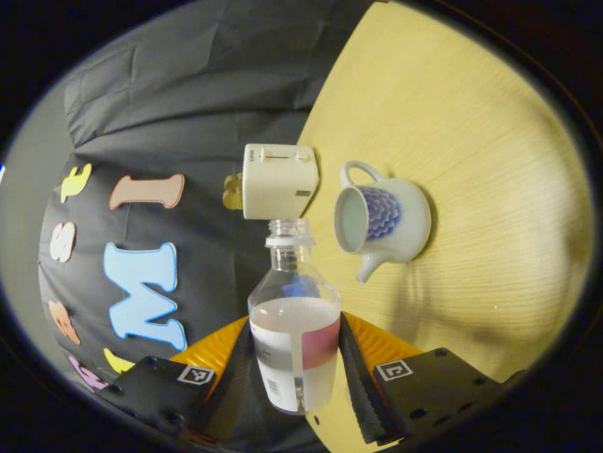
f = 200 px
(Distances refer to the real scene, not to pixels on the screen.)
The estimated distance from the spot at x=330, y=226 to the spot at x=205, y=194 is 44.0 centimetres.
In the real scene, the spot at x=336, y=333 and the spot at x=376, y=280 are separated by 12.2 centimetres, point to point.
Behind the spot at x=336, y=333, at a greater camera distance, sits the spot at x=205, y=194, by 47.8 centimetres.
